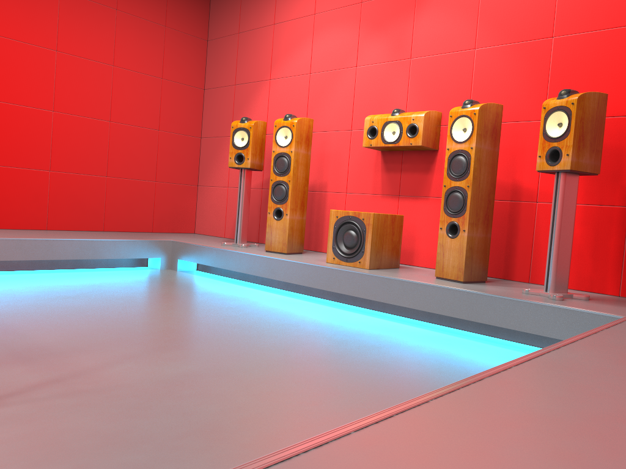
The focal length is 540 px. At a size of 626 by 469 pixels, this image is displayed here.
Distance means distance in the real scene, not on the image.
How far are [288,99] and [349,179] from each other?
3.37 feet

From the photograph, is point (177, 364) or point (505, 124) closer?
point (177, 364)

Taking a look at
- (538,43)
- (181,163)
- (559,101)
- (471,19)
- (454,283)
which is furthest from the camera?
(181,163)

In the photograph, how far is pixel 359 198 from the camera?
4.24m

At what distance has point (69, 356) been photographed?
6.49ft

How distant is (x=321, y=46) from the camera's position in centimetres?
454

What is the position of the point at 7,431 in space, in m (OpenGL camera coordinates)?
(-0.75, -0.49, -1.34)

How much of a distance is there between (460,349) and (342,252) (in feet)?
3.96

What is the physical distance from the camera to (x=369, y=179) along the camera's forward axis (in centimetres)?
418

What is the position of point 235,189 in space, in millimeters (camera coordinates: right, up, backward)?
(-756, 442, -5260)

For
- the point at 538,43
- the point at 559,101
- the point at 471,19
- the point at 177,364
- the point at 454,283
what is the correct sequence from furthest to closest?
1. the point at 471,19
2. the point at 538,43
3. the point at 454,283
4. the point at 559,101
5. the point at 177,364

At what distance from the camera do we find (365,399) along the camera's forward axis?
1.76 metres

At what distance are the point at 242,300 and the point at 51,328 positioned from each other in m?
1.25

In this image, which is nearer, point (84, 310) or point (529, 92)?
point (84, 310)

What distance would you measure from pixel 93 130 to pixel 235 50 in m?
1.56

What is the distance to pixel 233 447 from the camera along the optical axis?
1342 millimetres

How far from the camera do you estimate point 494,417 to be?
0.99 m

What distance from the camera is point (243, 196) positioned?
443 cm

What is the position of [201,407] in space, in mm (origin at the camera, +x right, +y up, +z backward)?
(-327, -507, -1587)

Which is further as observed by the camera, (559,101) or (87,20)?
(87,20)

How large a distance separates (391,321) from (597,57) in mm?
1921

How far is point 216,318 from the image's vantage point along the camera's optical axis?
9.22 feet

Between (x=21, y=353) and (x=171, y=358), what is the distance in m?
0.53
